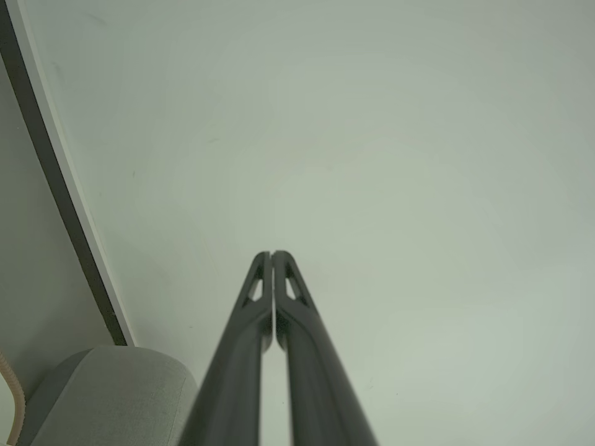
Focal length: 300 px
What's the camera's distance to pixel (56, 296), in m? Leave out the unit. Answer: 0.637
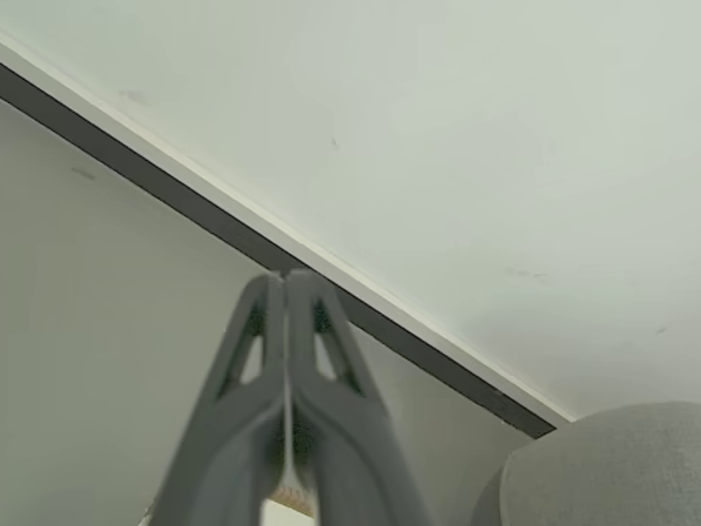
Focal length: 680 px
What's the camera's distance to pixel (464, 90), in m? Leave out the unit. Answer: 0.686
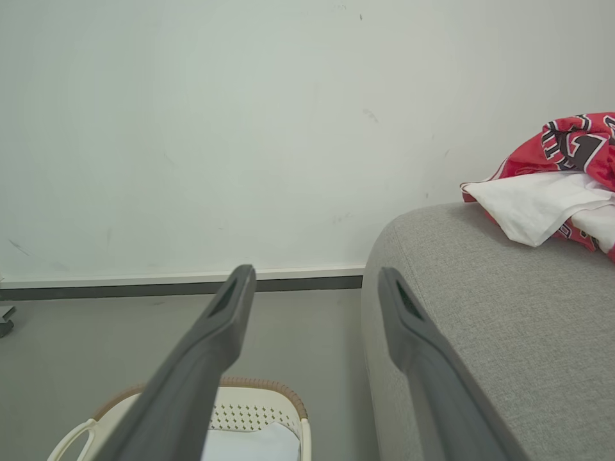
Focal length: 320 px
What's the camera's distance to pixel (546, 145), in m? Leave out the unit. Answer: 0.321
